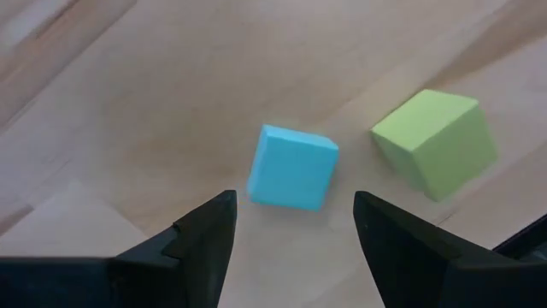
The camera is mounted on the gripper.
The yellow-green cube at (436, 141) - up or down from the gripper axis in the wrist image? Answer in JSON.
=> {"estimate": "up"}
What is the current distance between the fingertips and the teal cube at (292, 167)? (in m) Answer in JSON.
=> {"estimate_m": 0.015}
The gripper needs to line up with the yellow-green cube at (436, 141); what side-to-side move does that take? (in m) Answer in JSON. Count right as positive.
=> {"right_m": 0.045}
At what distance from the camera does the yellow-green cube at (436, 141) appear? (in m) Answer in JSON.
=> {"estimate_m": 0.094}
